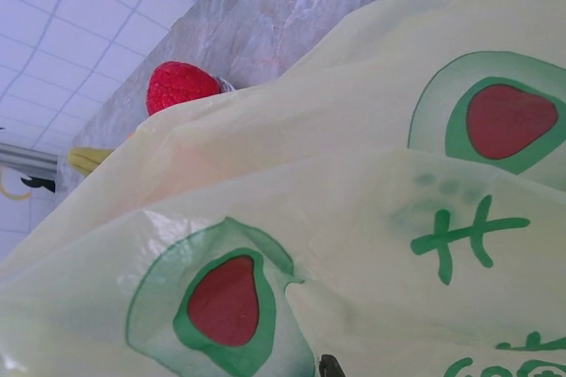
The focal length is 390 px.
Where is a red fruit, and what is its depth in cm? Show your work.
Location: (178, 82)
Opposite edges: (148, 92), (206, 73)
Size in the image = sqrt((206 - 148)**2 + (92 - 73)**2) = 61 px
True size ~ 5.3 cm
Depth = focal length * true size / size in the image = 390 * 5.3 / 61 = 33.9 cm
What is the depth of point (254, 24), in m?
0.362
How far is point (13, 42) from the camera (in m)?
0.509
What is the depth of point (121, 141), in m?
0.552
